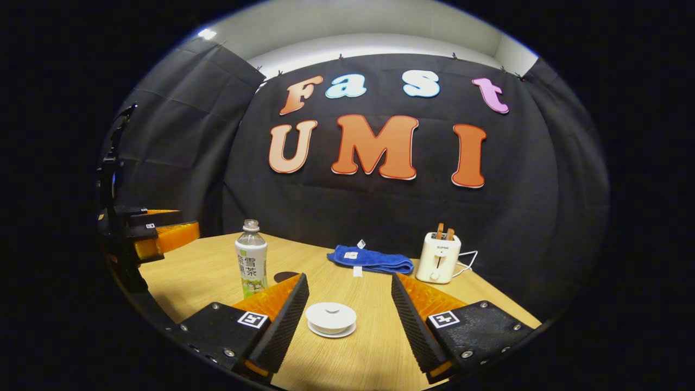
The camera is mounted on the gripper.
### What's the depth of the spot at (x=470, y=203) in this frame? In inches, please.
~22.1 in

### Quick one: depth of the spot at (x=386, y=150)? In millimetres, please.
~673 mm

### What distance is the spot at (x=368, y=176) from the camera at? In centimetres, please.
~70.1 cm

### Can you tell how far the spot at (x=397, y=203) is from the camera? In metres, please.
~0.670 m

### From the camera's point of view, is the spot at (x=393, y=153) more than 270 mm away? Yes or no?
yes

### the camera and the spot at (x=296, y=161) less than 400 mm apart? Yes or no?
no

